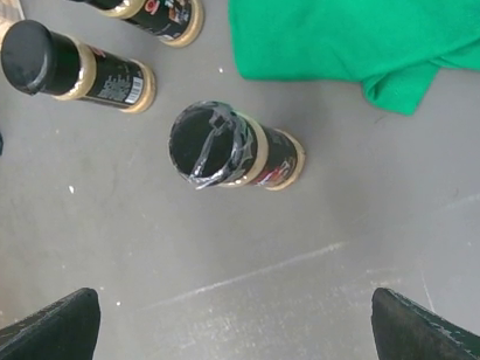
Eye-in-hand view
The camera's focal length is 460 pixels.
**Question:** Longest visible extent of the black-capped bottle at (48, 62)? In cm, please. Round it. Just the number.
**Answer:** 11

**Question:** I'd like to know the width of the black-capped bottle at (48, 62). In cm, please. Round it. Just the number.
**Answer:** 4

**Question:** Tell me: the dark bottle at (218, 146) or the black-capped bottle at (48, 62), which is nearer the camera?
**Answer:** dark bottle

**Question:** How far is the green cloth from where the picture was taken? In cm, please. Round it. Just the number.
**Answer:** 26

